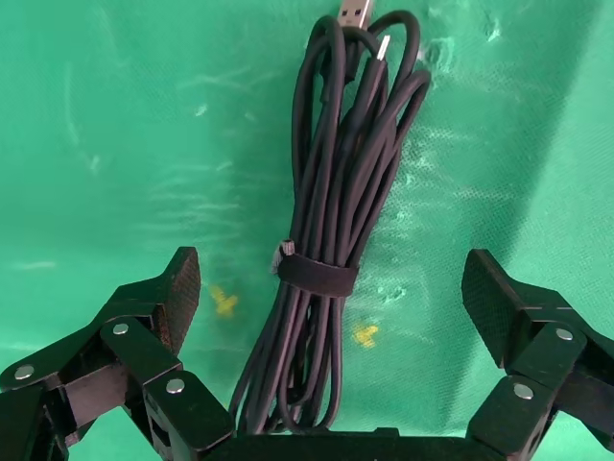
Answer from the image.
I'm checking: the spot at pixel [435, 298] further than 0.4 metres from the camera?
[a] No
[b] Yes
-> a
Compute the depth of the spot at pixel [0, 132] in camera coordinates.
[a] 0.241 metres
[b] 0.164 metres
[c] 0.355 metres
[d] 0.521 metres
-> b
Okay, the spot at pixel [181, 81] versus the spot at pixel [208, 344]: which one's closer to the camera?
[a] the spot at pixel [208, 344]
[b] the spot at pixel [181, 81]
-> b
